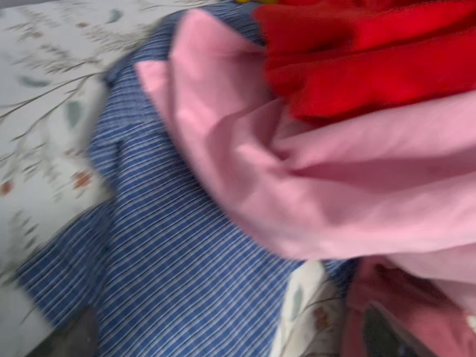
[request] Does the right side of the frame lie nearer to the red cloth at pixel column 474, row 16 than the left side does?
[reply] yes
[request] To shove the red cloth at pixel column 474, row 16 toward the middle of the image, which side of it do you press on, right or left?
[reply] right
